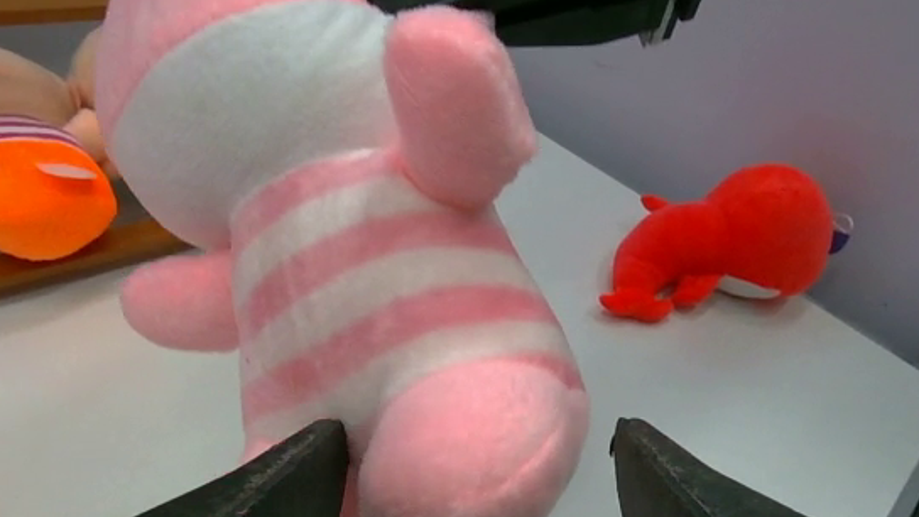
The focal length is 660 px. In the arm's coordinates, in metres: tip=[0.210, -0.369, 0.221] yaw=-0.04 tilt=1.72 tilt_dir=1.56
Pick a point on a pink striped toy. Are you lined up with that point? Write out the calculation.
Pink striped toy: pixel (330, 142)
Spot straight below the gripper: (480, 431)
Error right in the image ≈ -0.042 m
Error up in the image ≈ 0.038 m
Image right, in the arm's axes = (cos(yaw), sin(yaw)) = (cos(-0.04), sin(-0.04)) = (0.999, -0.040)
Image up, in the arm's axes = (-sin(yaw), cos(yaw)) = (0.040, 0.999)
Move = error right · image right + error up · image up = -0.042 · (0.999, -0.040) + 0.038 · (0.040, 0.999) = (-0.040, 0.040) m
Target = tip + move = (0.210, -0.369) + (-0.040, 0.040) = (0.170, -0.329) m
Length of the move = √((-0.040)² + 0.040²) = 0.057 m
Lined up (within 0.02 m)? 0.057 ≥ 0.02, so no
